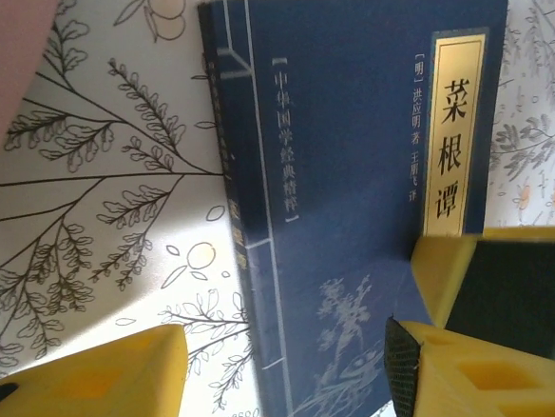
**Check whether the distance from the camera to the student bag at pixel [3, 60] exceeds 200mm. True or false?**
false

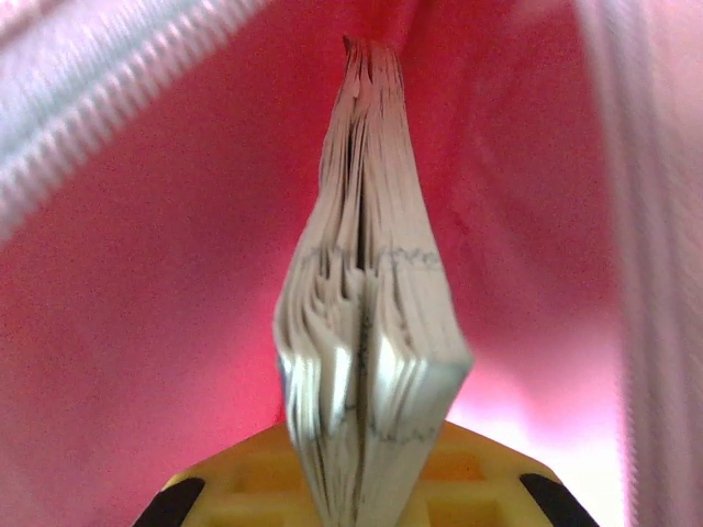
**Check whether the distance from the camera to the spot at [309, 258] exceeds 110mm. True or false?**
false

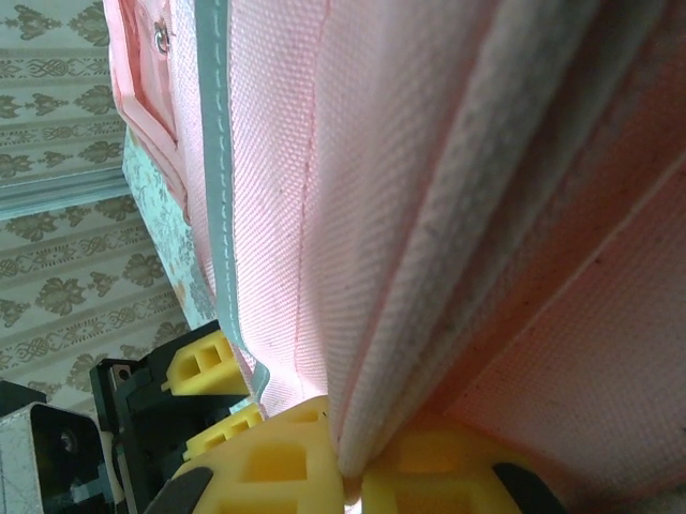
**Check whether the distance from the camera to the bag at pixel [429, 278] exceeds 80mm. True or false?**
false

